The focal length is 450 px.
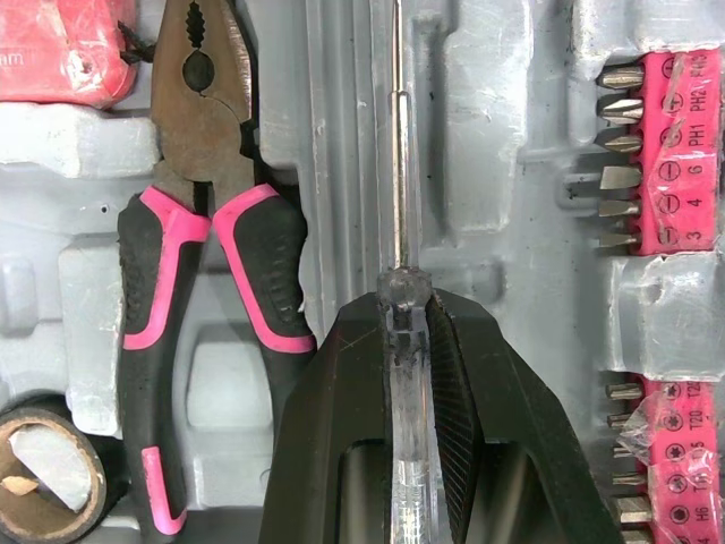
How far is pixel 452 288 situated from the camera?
0.399ft

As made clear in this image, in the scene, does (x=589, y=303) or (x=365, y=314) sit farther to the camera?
(x=589, y=303)

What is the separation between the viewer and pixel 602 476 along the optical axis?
0.12 m

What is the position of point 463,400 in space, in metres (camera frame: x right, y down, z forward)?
(0.014, 0.019, 0.066)

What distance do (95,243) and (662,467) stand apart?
164 mm

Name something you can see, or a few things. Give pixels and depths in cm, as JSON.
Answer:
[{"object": "red tape measure", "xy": [62, 47], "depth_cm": 11.2}, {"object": "tape roll", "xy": [39, 475], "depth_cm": 13.2}, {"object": "pliers", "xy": [187, 226], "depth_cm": 11.7}, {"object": "screwdriver", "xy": [398, 193], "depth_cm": 10.9}]

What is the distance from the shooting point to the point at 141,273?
0.12m

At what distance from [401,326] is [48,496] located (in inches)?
4.95

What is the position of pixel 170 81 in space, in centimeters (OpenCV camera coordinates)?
(-5.2, -4.9, 11.5)

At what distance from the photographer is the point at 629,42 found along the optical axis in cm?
10.8

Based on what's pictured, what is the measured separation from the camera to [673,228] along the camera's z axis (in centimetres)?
11.1

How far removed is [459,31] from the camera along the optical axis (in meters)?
0.11

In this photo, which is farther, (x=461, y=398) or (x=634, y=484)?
(x=634, y=484)

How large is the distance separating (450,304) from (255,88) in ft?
0.24

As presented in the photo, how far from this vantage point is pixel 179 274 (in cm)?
11.9

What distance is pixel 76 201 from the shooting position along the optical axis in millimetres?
124

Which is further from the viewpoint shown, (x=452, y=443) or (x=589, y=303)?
(x=589, y=303)

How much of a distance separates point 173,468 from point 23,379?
0.178 feet
